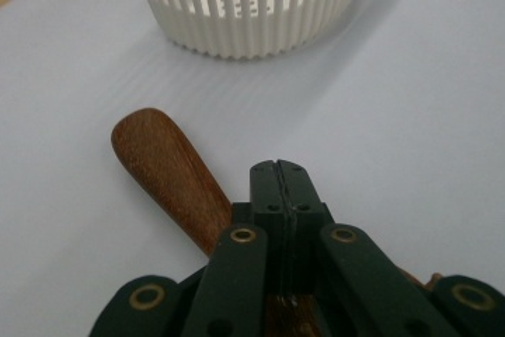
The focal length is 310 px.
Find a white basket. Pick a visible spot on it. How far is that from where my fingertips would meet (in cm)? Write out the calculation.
Where the fingertips would meet: pixel (270, 188), depth: about 11.4 cm
White basket: pixel (227, 28), depth: about 15.6 cm
Ahead = object depth - fingertip depth = 15.6 - 11.4 = 4.2 cm
Right of the fingertips: about -1.8 cm
Down from the fingertips: about -7.9 cm
Total distance = sqrt(ahead^2 + right^2 + down^2) = sqrt(4.2^2 + (-1.8)^2 + (-7.9)^2) = 9.1 cm
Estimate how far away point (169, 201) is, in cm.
12.4
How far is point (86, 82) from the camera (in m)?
0.180
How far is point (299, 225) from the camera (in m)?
0.076
